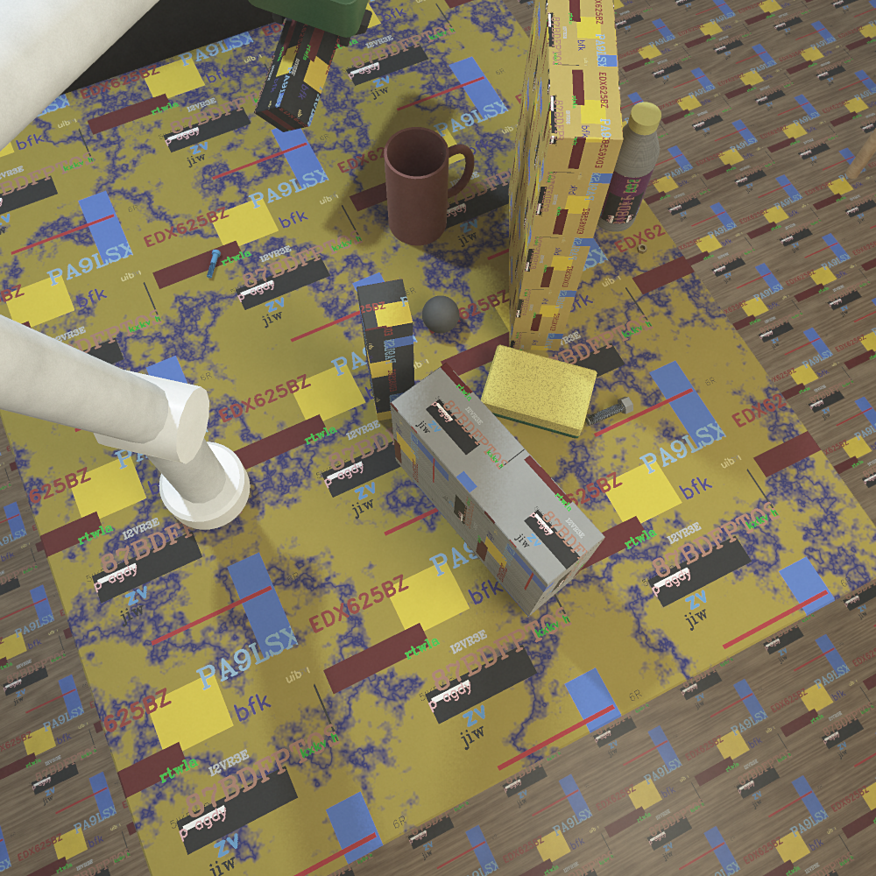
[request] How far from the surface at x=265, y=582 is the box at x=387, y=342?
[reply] About 11 inches.
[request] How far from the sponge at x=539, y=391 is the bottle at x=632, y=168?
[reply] About 10 inches.
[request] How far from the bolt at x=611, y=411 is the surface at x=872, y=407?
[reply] About 41 inches.
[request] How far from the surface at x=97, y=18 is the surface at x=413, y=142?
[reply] About 20 inches.
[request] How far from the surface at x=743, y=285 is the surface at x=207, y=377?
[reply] About 50 inches.
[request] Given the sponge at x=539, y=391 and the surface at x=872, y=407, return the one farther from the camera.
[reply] The surface at x=872, y=407, I'd say.
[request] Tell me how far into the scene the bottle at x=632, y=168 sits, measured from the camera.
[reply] Approximately 34 inches.
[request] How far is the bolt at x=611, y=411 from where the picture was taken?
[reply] That's 34 inches.
